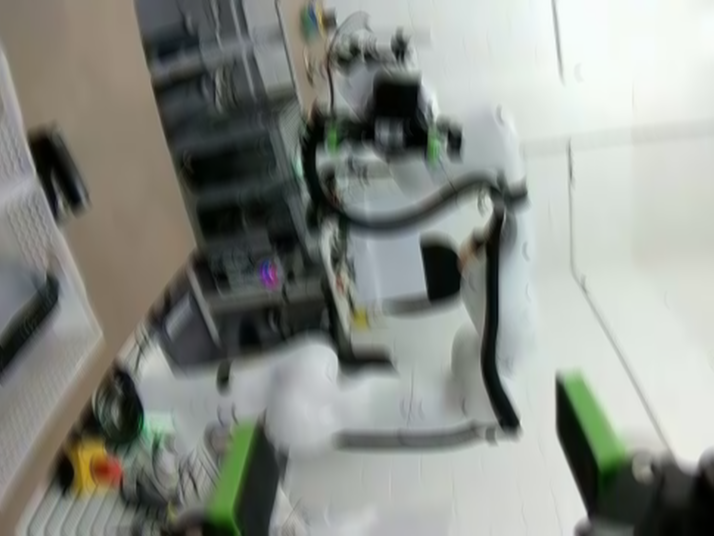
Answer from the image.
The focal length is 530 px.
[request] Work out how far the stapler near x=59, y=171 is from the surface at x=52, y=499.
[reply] 48 cm
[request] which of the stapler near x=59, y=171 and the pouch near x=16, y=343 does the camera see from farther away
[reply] the stapler
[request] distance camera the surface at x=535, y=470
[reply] 253 cm
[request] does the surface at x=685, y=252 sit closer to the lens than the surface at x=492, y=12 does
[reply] no
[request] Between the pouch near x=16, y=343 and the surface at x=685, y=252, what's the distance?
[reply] 445 cm
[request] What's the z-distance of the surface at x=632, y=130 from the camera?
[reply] 342 cm
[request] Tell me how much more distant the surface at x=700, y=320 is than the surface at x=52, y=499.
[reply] 238 cm
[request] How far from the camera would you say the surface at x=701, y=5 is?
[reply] 289 cm
